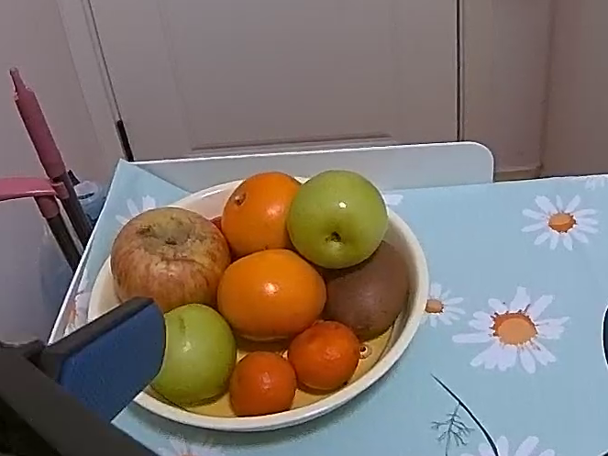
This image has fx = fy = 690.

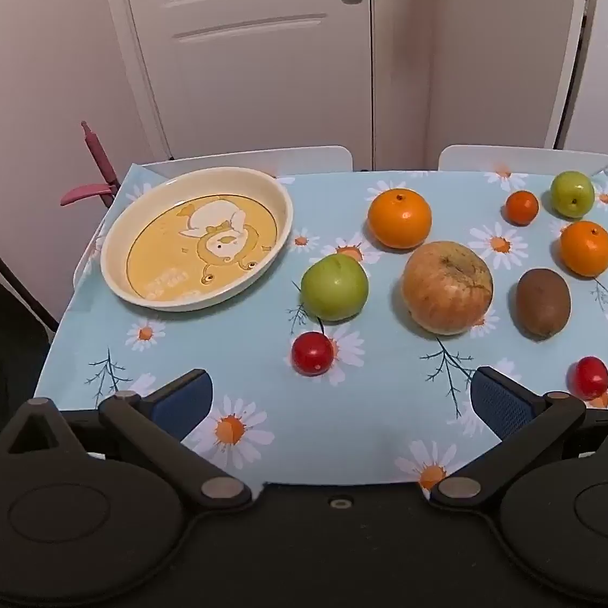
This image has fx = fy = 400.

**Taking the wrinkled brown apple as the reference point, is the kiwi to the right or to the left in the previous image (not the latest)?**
Right

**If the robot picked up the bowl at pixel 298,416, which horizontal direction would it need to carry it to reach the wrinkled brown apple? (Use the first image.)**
Left

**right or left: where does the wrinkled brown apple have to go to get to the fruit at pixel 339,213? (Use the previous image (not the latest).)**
Right

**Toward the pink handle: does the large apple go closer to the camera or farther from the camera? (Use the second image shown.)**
Farther

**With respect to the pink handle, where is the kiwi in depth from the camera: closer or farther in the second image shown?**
Closer

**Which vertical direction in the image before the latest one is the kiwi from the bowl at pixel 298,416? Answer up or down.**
Up

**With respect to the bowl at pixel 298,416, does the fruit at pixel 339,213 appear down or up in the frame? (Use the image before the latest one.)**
Up

